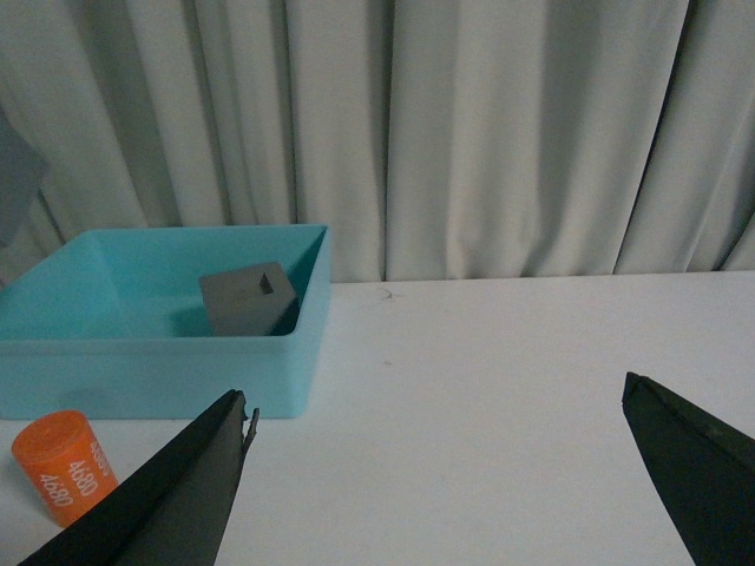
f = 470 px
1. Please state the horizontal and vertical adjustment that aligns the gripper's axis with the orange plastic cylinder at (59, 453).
22.9 centimeters to the left, 19.0 centimeters down
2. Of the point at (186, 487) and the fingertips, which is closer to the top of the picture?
the fingertips
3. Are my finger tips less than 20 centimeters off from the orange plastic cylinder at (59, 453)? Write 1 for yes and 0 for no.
0
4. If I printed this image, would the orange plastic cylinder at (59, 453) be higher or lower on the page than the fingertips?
lower
